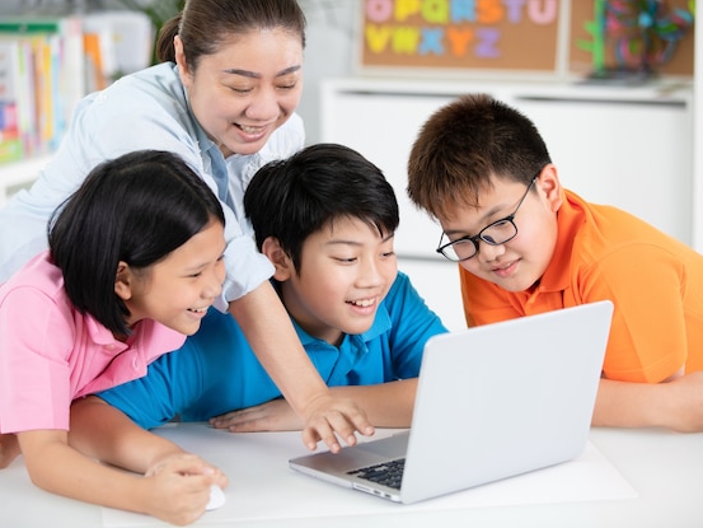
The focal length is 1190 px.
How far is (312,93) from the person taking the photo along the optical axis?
456 cm

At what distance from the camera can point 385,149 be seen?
14.3 feet

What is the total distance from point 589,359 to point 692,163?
2690mm

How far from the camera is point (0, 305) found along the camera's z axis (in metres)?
1.38

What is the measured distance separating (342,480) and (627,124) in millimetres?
2953

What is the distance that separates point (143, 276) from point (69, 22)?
8.28 feet

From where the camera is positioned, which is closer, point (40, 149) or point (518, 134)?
point (518, 134)

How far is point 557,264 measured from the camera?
1.75 metres

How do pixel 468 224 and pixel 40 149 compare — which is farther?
pixel 40 149

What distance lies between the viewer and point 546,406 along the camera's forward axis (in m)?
1.35

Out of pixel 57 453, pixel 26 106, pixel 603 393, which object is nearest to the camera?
pixel 57 453

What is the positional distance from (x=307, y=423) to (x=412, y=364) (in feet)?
1.19

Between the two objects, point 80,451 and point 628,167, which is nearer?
point 80,451

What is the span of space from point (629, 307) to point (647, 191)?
255cm

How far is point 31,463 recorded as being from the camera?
52.0 inches

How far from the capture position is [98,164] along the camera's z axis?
1.49m

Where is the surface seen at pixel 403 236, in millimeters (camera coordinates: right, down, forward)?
(190, -102, 4360)

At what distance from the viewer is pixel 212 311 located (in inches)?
64.5

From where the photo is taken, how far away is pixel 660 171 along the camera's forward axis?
13.2 feet

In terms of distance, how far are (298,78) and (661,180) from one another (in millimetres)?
2589

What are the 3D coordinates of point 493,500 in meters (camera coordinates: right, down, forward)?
(0.16, 0.26, 1.31)

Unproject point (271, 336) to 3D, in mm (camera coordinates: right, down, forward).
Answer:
(-102, 92, 1521)

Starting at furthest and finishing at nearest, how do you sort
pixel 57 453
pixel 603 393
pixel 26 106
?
1. pixel 26 106
2. pixel 603 393
3. pixel 57 453
